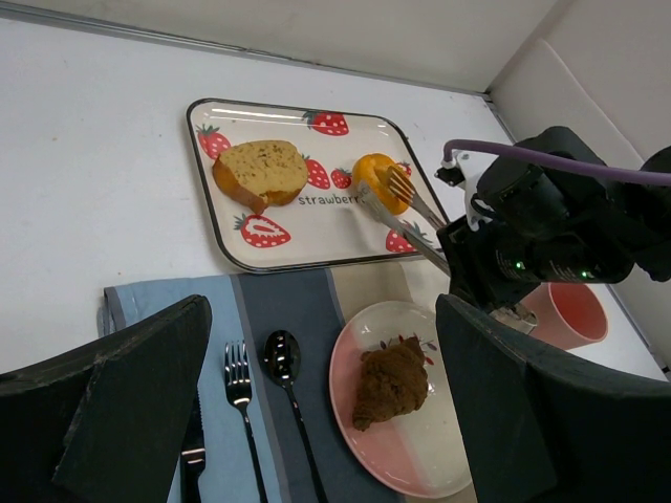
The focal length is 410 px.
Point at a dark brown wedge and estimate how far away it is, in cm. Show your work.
Location: (393, 379)
Edges: (355, 394), (423, 367)
Apparent span = √((423 − 355)² + (394 − 367)²) = 73 px
Physical span ≈ 7.6 cm
Distance = focal length × physical span / apparent span = 410 × 7.6 / 73 = 42.7 cm
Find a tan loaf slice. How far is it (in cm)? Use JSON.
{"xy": [261, 168], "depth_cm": 50.3}
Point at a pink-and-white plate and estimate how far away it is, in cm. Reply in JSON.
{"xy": [419, 461], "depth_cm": 41.3}
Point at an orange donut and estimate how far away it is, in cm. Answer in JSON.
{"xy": [372, 171], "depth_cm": 56.7}
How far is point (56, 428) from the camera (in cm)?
6.7
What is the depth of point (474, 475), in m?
0.110
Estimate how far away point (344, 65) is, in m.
0.769
